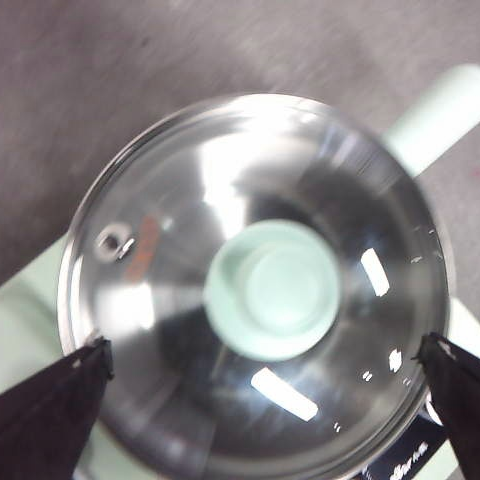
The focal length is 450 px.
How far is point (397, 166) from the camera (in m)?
0.192
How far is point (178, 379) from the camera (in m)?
0.180
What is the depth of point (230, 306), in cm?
15.6
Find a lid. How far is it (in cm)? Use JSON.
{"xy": [254, 260], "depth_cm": 14.3}
